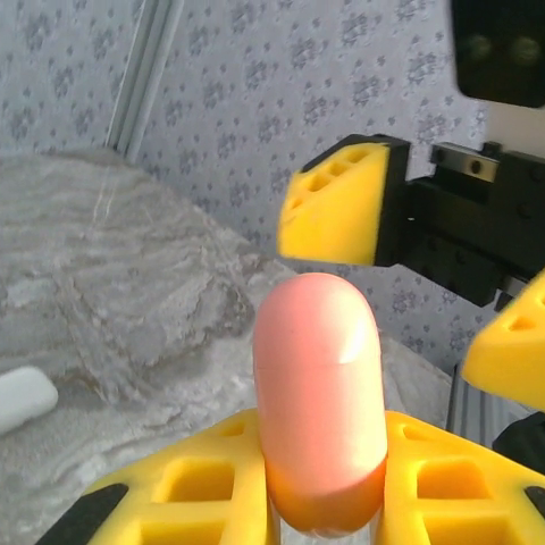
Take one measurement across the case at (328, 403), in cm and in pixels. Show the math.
Physical size ≈ 2.0 cm
Edge pixels: (257, 409), (383, 399)
Size in pixels = √((383 − 257)² + (409 − 399)²) = 126 px
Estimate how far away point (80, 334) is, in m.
0.43
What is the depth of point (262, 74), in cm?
72.2
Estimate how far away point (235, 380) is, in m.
0.48
